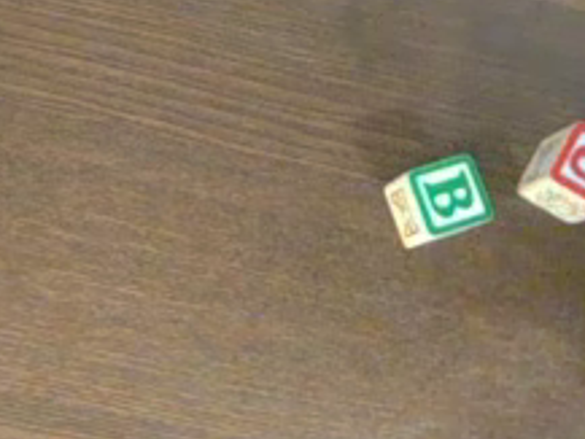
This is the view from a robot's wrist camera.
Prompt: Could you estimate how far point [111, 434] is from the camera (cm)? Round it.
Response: 37 cm

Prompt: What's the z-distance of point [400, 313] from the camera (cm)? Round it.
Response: 41 cm

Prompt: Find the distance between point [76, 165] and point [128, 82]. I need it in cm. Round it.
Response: 5 cm

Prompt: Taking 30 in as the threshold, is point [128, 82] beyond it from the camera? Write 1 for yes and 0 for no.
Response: 0

